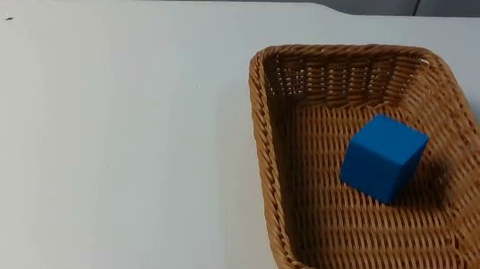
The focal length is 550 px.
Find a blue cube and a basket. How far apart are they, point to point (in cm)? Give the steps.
Blue cube: at (383, 156), depth ≈ 47.6 cm
Basket: at (265, 158), depth ≈ 47.2 cm
Offset in the image plane ≈ 10.2 cm
Depth offset = 47.6 - 47.2 = 0.4 cm
Total distance = sqrt(offset in the image plane^2 + depth offset^2) = sqrt(10.2^2 + 0.4^2) = 10.2 cm
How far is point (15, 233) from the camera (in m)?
0.499
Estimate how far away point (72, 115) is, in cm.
60.7
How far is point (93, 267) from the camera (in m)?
0.476
